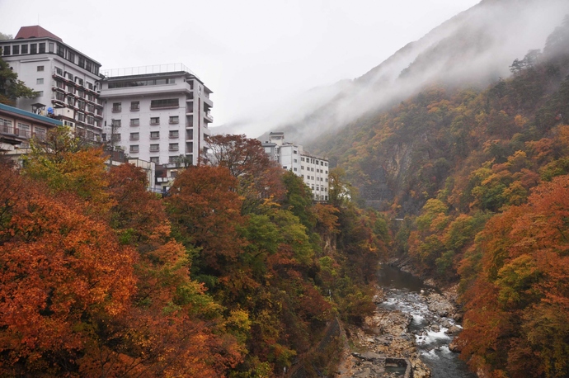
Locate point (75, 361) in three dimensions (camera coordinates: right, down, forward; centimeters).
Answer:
(-603, 499, 1227)

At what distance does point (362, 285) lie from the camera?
177 ft

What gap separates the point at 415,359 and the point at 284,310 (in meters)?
11.7

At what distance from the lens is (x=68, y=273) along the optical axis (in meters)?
11.3

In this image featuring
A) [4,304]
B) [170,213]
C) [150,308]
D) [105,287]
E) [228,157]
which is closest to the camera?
[4,304]

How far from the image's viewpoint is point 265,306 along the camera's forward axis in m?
26.9

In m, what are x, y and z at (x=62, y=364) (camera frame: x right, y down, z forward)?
(-6.42, 5.06, 12.27)

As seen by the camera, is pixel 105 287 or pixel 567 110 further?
pixel 567 110

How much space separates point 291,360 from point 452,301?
31339 millimetres

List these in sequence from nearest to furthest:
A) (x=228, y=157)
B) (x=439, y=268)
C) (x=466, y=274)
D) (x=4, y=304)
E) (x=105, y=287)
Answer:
(x=4, y=304) < (x=105, y=287) < (x=228, y=157) < (x=466, y=274) < (x=439, y=268)

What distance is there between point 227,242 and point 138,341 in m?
10.9

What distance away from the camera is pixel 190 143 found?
166 feet

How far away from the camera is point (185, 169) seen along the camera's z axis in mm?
28781

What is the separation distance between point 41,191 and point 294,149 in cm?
6021

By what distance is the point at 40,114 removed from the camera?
123ft

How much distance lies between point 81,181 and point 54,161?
2.48 meters

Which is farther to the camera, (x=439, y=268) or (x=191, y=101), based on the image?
(x=439, y=268)

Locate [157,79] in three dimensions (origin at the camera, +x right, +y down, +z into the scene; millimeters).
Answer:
(-15286, -13195, 51344)

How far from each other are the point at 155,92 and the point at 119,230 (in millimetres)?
36041

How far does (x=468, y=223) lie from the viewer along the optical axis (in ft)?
190

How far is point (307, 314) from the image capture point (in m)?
33.0

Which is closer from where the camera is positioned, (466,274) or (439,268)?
(466,274)

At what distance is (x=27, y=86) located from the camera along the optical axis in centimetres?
4656
